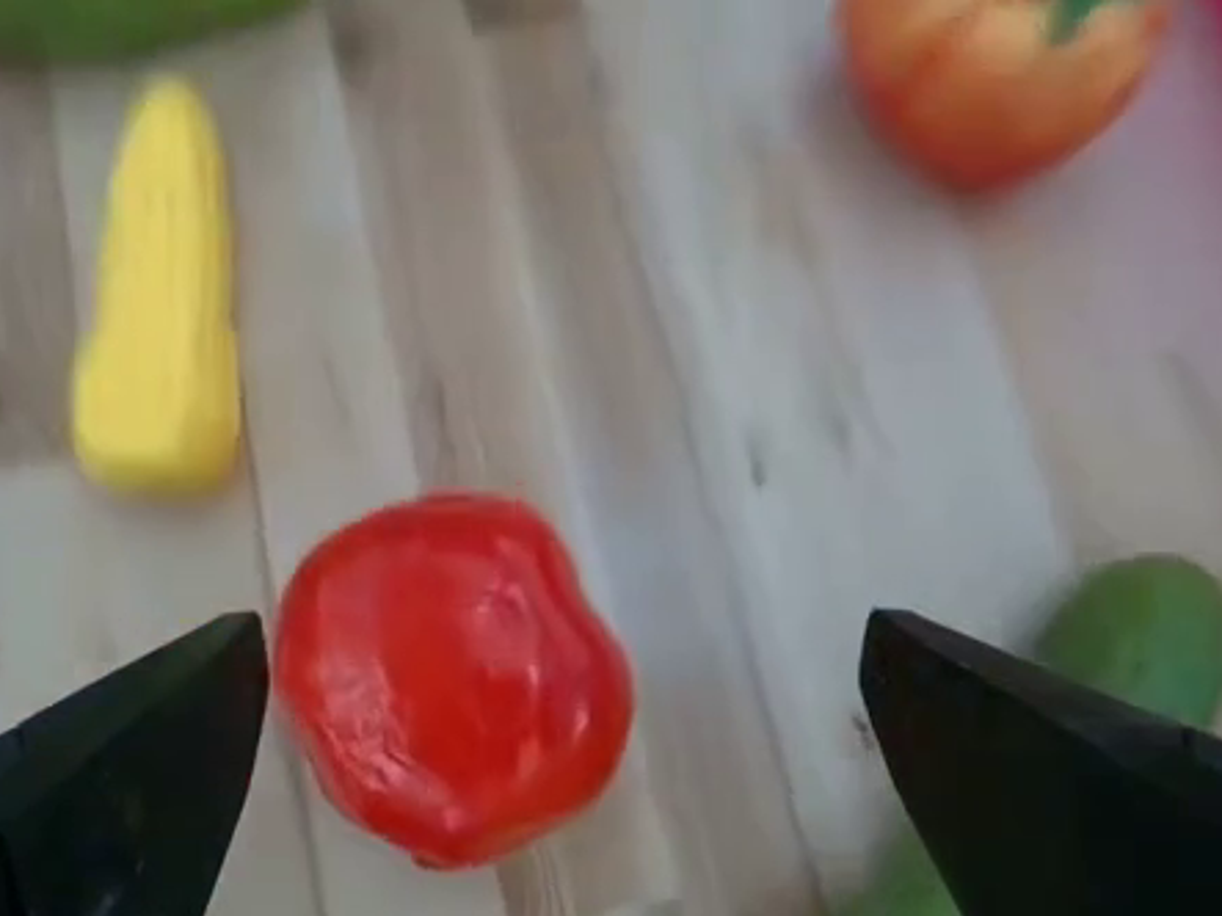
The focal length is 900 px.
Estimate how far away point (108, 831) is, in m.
0.070
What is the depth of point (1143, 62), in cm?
22.6
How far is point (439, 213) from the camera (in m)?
0.267
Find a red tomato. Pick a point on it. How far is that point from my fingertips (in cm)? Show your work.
Where the fingertips would meet: pixel (571, 656), depth ~ 10.9 cm
Red tomato: pixel (451, 660), depth ~ 17.9 cm
Ahead = object depth - fingertip depth = 17.9 - 10.9 = 7.0 cm
Right of the fingertips ~ -1.7 cm
Down from the fingertips ~ 1.3 cm
Straight-line distance = sqrt(ahead**2 + right**2 + down**2) = sqrt(7.0**2 + (-1.7)**2 + 1.3**2) = 7.3 cm
